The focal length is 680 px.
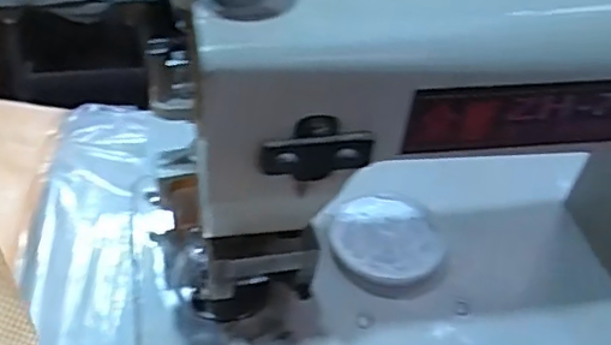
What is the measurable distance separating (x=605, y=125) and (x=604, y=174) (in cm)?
16.2

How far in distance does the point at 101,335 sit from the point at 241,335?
0.401 feet

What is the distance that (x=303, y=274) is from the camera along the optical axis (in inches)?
18.44

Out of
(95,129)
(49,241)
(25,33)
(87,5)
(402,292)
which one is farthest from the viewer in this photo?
(25,33)

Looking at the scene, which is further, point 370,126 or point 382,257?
point 382,257

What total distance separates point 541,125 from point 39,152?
47.6 centimetres

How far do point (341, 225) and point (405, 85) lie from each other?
23.5 cm

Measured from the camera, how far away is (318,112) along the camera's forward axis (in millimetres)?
347

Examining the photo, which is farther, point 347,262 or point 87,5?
point 87,5

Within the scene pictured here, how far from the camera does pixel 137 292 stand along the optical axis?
1.666ft

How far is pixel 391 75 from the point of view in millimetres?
336

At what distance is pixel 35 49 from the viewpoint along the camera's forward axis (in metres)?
1.585

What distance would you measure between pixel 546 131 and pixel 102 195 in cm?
40.5

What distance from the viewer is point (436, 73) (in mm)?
340

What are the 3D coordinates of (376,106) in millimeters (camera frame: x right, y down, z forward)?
(36, -34, 348)

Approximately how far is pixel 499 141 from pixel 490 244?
194 millimetres

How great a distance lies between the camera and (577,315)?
513 mm

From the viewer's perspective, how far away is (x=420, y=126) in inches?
14.63

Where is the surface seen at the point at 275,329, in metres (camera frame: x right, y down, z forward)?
(-0.021, 0.111, 0.484)

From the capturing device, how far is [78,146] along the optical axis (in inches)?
26.31

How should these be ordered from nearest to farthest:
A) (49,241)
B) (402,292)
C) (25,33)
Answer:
(402,292)
(49,241)
(25,33)

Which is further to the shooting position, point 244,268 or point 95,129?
point 95,129

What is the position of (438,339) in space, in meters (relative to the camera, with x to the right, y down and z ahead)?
(0.094, 0.119, 0.495)
